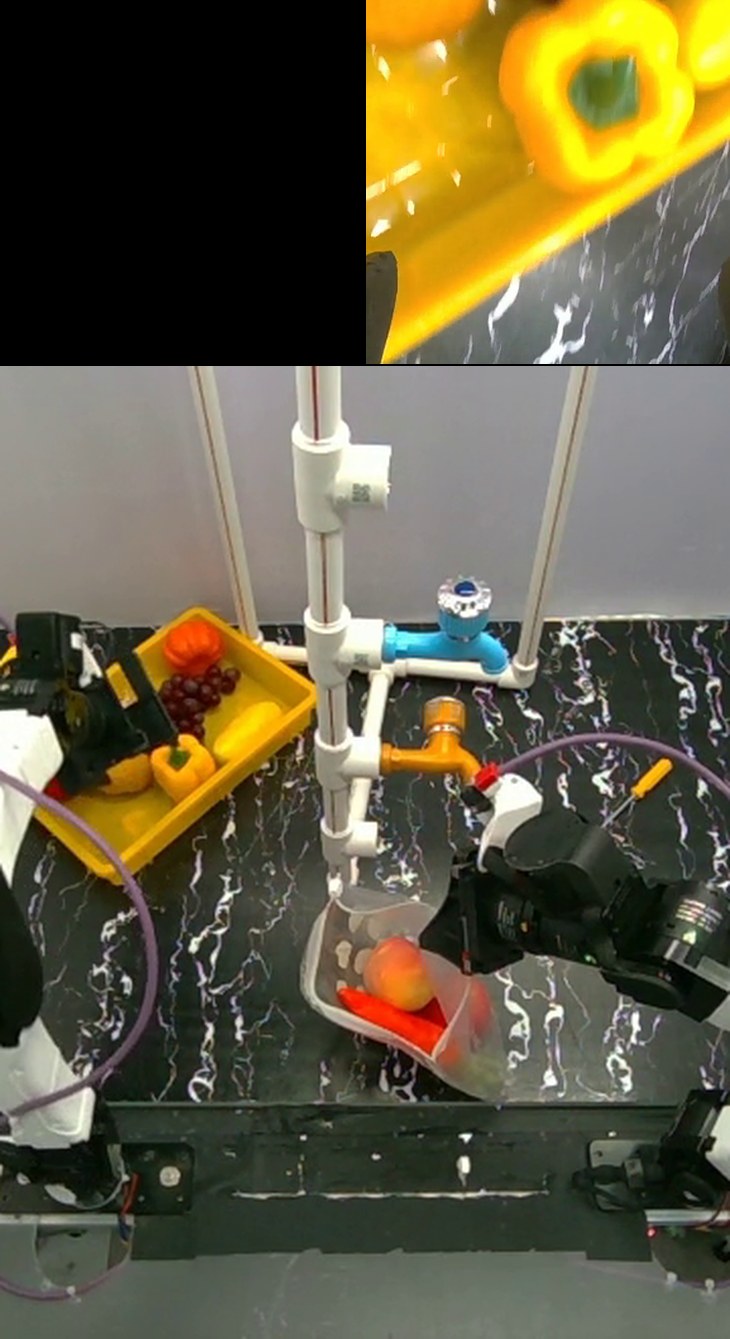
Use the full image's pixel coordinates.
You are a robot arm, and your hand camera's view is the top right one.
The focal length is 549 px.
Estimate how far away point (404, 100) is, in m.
0.249
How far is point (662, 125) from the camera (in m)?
0.207
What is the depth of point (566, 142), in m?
0.201
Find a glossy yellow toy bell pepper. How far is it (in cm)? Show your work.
Pixel: (595, 82)
Endpoints: (515, 120), (677, 42)
Apparent span = √((677 - 515)² + (120 - 42)²) = 180 px
Real span ≈ 6.5 cm
Depth = focal length × real span / apparent span = 549 × 6.5 / 180 = 19.8 cm
